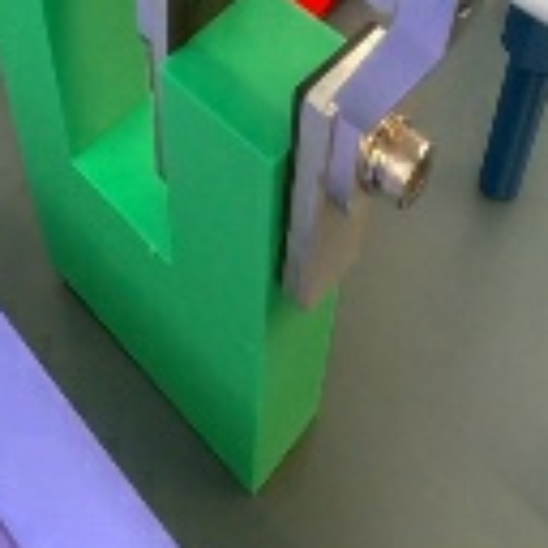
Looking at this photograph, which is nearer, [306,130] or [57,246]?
[306,130]

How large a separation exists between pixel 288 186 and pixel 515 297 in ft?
0.432

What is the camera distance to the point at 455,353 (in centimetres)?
22.3

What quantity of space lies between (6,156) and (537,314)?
20.7cm

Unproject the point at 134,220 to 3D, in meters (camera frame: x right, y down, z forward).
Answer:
(-0.037, -0.011, 0.178)

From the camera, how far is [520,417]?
0.692ft

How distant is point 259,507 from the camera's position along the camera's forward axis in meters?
0.194

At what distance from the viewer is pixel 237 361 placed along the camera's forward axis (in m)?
0.169

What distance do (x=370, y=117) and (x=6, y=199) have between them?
0.622ft

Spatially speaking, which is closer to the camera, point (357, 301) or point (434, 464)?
point (434, 464)

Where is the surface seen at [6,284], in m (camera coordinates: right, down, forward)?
(-0.097, 0.003, 0.236)

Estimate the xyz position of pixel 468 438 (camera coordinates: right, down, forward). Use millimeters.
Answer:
(59, 38, 207)

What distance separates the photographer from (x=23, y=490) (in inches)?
5.31

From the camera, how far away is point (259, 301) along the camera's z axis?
148 mm

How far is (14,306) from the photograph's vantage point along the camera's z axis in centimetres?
23.1

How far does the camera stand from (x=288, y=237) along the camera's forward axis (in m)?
0.133

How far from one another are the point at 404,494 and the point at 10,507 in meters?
0.113

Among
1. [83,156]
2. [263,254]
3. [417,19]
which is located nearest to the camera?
[417,19]

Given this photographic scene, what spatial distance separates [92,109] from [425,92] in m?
0.157

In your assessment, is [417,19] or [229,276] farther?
[229,276]

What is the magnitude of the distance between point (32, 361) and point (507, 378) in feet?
0.479

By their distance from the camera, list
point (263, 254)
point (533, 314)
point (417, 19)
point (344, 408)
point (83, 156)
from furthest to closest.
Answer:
point (533, 314)
point (344, 408)
point (83, 156)
point (263, 254)
point (417, 19)

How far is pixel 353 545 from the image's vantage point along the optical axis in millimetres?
188
